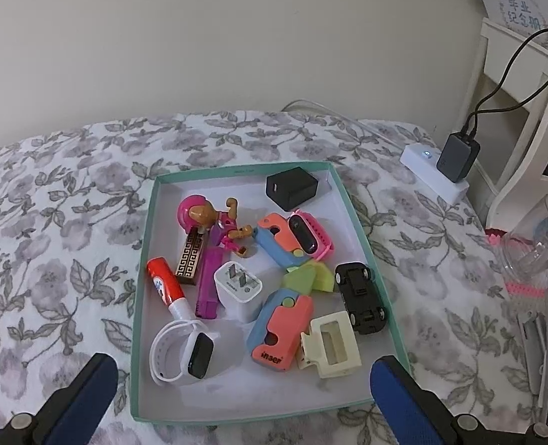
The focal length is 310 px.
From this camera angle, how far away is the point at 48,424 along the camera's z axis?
5.2cm

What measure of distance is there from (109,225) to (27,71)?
502 millimetres

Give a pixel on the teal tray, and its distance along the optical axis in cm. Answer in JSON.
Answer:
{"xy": [141, 313], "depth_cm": 25.9}

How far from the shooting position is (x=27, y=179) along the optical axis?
44.2 centimetres

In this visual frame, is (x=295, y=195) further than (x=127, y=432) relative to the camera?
Yes

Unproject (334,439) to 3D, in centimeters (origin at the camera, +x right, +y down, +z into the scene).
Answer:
(5.6, 17.7, 20.7)

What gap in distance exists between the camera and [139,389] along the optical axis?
0.714 ft

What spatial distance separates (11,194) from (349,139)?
61.9cm

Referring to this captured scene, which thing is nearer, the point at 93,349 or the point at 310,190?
the point at 93,349

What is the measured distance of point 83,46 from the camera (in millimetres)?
462

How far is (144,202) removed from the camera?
0.389 meters

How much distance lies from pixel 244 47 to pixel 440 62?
385 millimetres

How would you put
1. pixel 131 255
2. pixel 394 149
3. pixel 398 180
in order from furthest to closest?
pixel 394 149 → pixel 398 180 → pixel 131 255

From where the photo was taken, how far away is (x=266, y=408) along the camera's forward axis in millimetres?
224

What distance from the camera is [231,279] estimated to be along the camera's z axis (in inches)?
10.32

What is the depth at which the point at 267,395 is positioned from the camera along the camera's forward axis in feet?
0.759

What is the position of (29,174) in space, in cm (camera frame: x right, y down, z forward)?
(-46.0, -11.2, 45.1)

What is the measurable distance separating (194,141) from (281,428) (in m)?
0.435
